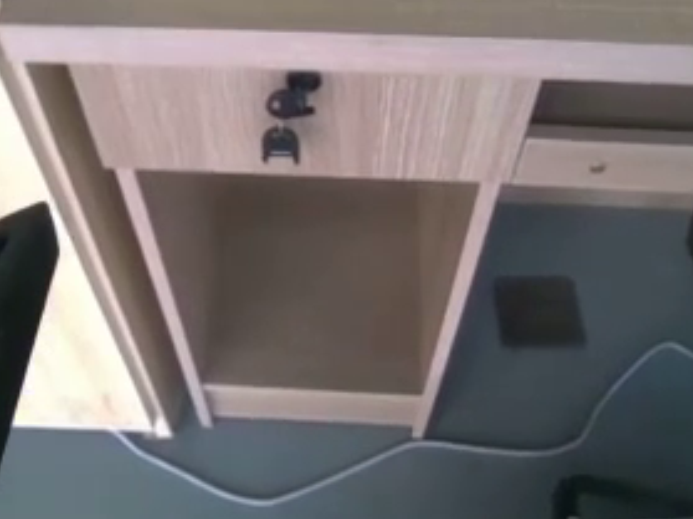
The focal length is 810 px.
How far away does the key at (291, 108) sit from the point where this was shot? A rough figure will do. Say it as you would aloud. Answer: Four hundred eighty-five millimetres
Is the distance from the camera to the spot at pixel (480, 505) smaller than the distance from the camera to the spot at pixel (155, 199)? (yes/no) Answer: No
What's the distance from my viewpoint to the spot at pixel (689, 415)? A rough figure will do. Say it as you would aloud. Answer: One thousand ninety-three millimetres
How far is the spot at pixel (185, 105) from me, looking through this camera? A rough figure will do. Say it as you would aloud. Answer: Five hundred fifteen millimetres
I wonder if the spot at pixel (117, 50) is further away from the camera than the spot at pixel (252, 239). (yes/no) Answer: No
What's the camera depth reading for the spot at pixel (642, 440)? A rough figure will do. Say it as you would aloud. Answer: One thousand seventy-two millimetres
